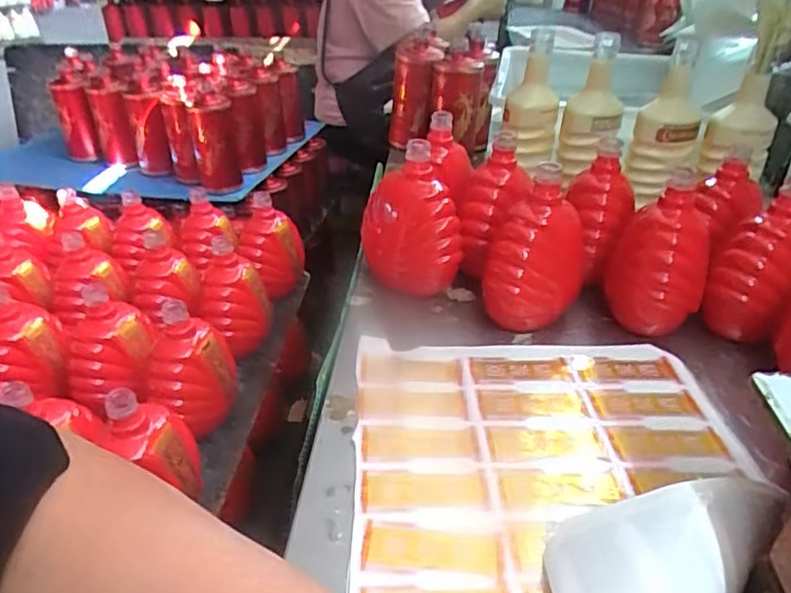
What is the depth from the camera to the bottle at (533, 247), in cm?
64.0
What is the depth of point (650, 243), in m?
0.597
